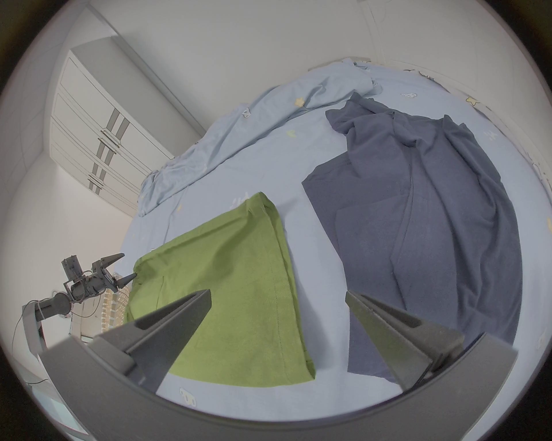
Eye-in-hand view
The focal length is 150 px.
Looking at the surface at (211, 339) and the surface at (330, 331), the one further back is the surface at (211, 339).
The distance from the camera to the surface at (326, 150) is 10.6 inches.
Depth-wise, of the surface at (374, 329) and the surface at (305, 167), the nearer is the surface at (374, 329).
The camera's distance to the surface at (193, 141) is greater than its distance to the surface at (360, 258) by 42.3 inches.
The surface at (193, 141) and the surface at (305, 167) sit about 57.1 inches from each other.
